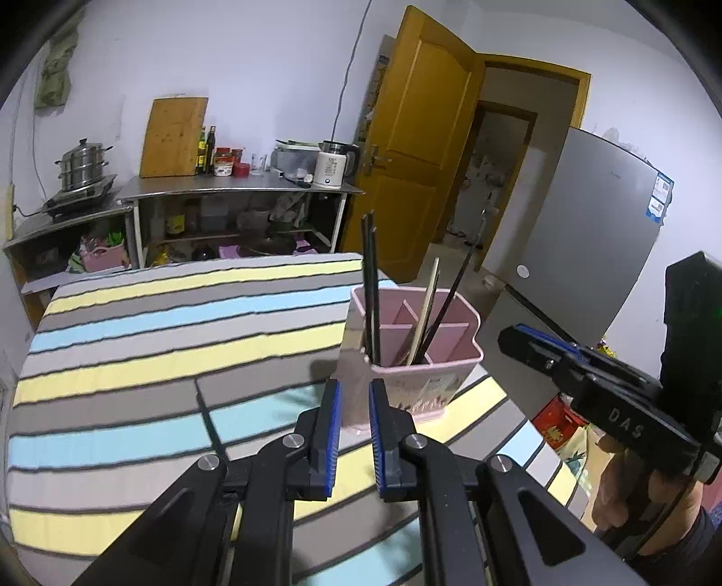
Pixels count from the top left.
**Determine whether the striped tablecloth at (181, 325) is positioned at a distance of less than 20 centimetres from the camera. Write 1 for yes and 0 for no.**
0

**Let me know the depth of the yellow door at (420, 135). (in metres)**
Roughly 1.408 metres from the viewpoint.

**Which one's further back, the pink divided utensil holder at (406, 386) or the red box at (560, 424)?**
the red box

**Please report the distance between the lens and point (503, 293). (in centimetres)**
110.0 centimetres or so.

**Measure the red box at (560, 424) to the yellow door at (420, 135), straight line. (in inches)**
The distance is about 69.6 inches.

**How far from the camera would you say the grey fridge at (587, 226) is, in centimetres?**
Depth: 71.7 centimetres.

